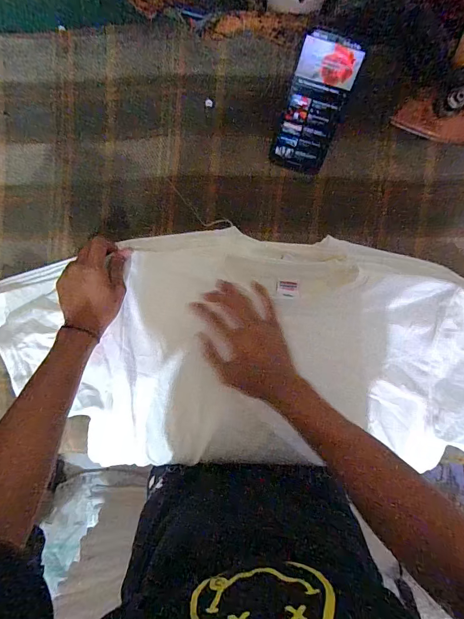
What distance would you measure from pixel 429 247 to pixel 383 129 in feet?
0.637

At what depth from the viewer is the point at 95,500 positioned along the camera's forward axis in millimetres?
1366

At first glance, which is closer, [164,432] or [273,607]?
[273,607]

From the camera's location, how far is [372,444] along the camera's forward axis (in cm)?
40.8

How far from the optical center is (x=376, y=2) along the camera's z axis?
44.1 cm

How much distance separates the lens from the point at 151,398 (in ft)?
1.760

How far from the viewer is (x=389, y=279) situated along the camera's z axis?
0.497 metres

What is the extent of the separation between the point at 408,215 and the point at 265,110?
0.273 metres

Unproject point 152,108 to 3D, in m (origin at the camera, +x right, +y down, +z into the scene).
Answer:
(-0.117, -0.295, 0.504)

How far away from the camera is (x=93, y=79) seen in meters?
0.502

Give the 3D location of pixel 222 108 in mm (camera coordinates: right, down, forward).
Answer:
(-14, -297, 506)

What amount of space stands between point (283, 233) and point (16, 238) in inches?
16.45

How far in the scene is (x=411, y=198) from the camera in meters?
0.536

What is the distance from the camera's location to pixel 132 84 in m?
0.499

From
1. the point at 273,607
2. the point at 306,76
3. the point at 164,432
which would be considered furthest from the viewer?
the point at 164,432

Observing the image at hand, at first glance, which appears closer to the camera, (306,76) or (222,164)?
(306,76)

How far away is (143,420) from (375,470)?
33.7 cm

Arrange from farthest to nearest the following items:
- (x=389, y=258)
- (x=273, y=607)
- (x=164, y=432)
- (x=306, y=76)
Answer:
(x=164, y=432) → (x=389, y=258) → (x=306, y=76) → (x=273, y=607)

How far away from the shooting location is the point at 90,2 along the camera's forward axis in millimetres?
475

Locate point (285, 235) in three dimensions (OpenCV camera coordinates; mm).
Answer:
(84, -117, 538)

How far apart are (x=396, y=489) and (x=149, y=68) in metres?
0.636

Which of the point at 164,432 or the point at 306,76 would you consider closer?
the point at 306,76

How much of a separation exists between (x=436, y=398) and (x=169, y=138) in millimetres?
563
